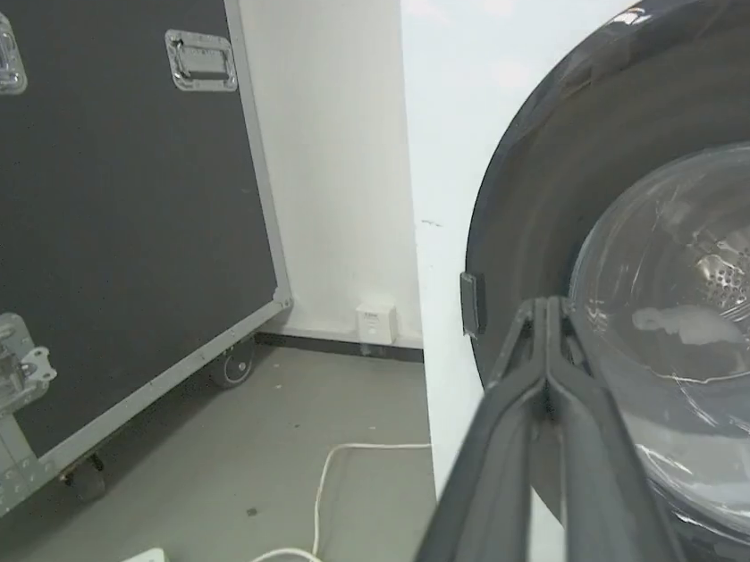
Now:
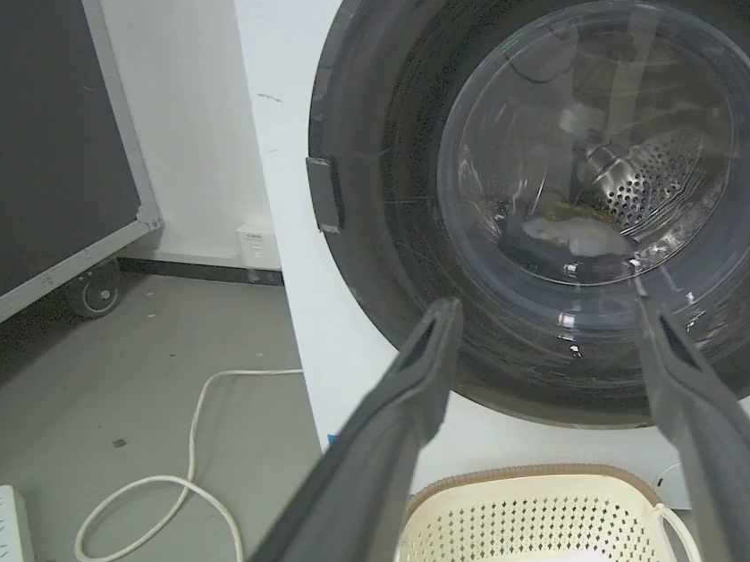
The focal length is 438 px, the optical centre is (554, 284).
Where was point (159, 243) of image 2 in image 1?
[288, 319]
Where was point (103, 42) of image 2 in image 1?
[257, 152]
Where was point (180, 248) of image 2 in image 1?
[304, 324]
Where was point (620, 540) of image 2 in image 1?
out of view
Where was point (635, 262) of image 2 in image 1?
out of view
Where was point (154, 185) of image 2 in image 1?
[289, 269]
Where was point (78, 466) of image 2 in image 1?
[216, 533]
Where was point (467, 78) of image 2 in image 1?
[602, 200]
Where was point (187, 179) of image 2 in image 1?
[317, 264]
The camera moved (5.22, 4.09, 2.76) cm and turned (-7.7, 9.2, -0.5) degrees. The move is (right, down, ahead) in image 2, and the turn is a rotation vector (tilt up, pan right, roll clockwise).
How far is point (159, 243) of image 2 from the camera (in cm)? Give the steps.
In image 1: (288, 319)
Lens distortion: too large to triangulate
Depth by eye ≈ 103.1 cm
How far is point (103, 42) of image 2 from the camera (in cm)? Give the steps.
In image 1: (257, 152)
Lens distortion: too large to triangulate
Depth by eye ≈ 78.9 cm
